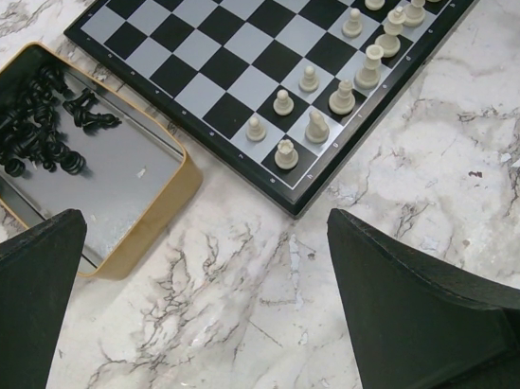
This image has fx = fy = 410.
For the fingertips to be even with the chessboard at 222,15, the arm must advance 261 millimetres.
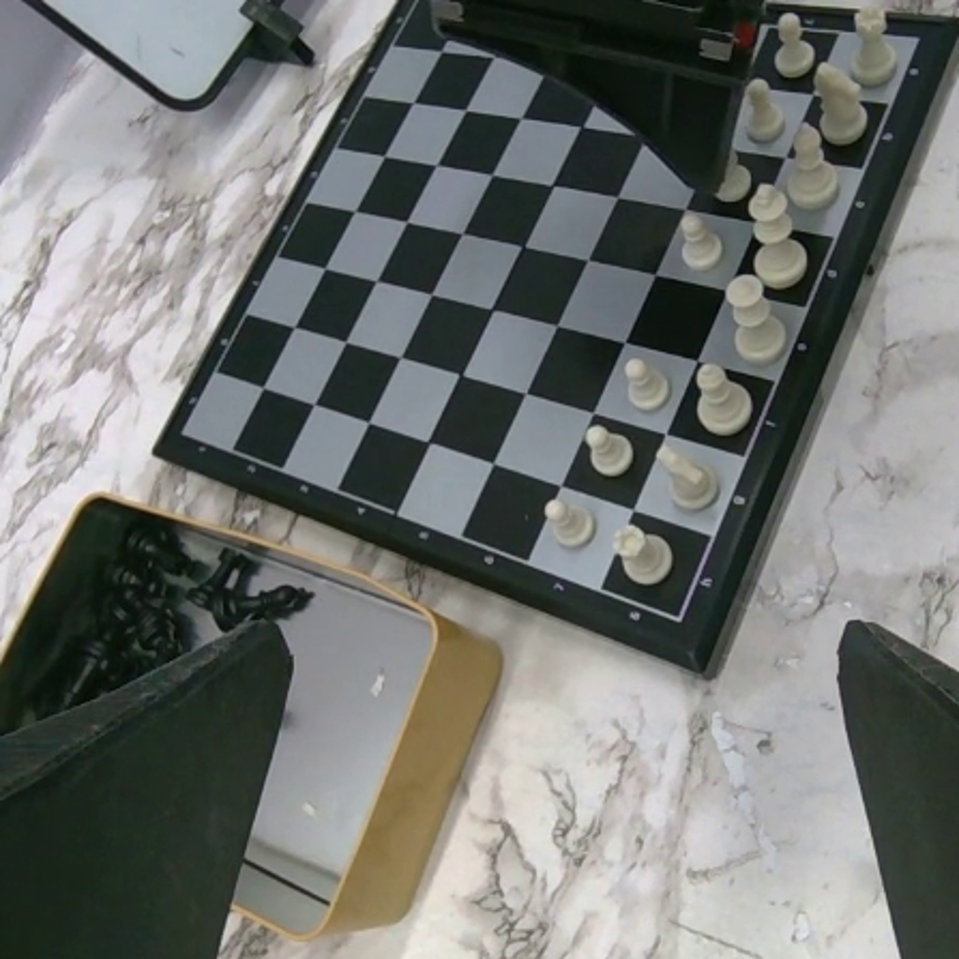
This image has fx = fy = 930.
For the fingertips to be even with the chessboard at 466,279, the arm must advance 260 millimetres.
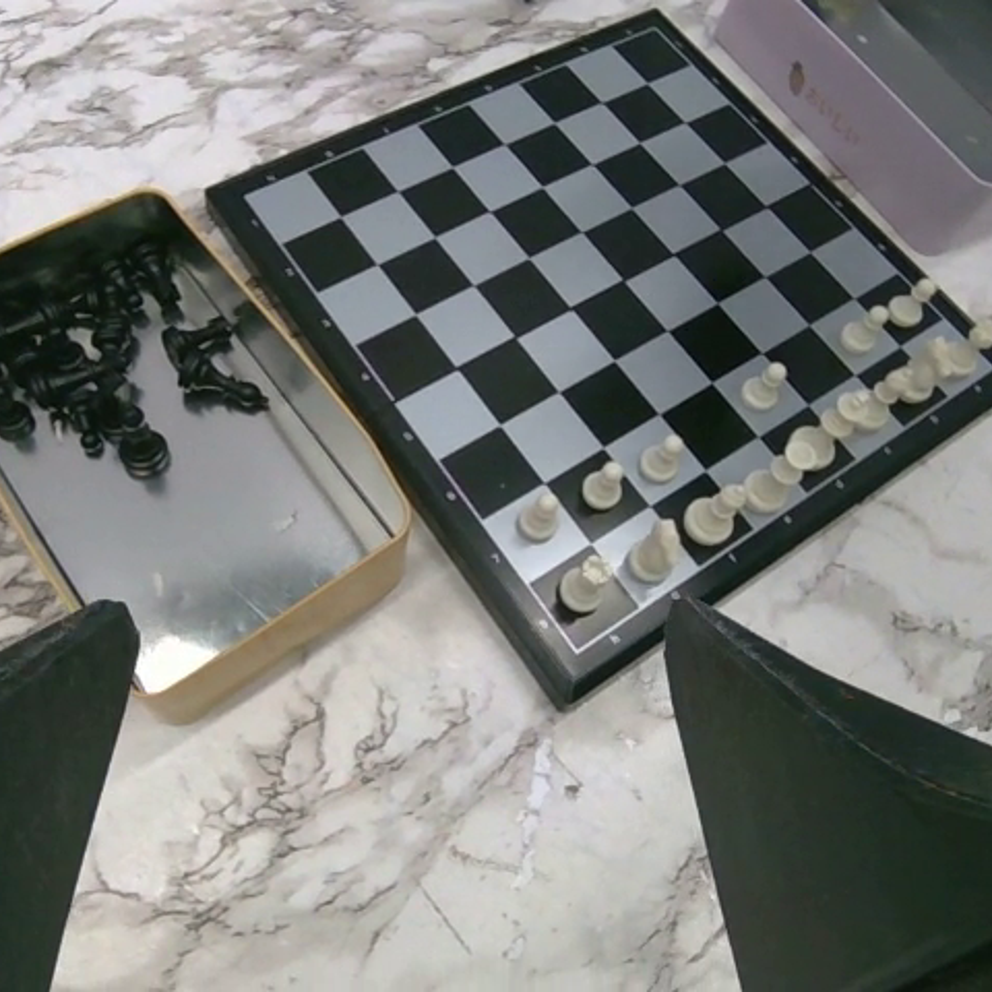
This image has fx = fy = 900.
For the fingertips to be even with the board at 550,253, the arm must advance 278 millimetres.
